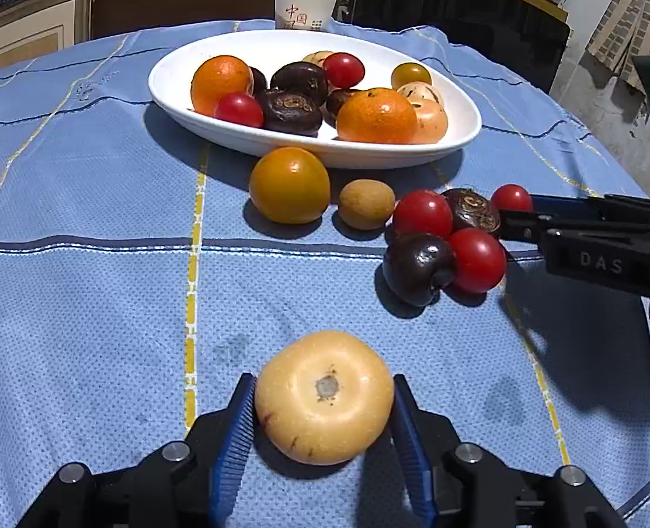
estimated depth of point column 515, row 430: 126 mm
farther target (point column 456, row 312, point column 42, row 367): point column 456, row 312
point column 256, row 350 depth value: 133 mm
